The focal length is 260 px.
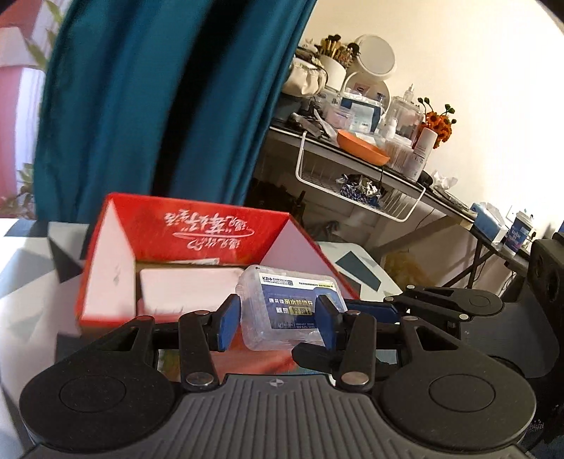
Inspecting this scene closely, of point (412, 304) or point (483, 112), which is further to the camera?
point (483, 112)

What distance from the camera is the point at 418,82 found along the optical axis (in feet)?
2.888

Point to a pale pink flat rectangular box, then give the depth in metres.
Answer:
[187, 286], 0.368 metres

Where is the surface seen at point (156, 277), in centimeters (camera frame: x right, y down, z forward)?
(-18.0, 5.8, 36.3)

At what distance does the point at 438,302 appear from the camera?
0.171 meters

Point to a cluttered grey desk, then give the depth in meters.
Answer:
[351,159], 0.635 meters

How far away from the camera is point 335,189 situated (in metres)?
0.703

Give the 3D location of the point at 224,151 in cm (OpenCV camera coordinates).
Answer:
(-10.1, -16.6, 48.0)

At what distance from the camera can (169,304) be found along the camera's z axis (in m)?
0.322

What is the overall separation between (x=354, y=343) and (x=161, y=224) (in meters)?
0.363

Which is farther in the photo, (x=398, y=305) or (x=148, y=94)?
(x=148, y=94)

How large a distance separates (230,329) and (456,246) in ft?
5.363

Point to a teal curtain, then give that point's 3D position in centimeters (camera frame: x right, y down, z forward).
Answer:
(159, 99), at (-18.9, -22.2, 35.1)

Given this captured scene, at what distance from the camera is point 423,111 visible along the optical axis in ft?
3.095

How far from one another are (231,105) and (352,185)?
42.4cm

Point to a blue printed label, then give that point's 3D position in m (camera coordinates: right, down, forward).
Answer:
[289, 307], at (0.007, 0.040, 0.149)

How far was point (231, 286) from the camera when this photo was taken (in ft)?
1.316

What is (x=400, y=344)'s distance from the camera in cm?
8.3

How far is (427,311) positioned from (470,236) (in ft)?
5.029

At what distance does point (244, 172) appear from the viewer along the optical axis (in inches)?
23.78

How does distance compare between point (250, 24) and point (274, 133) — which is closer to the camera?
point (250, 24)
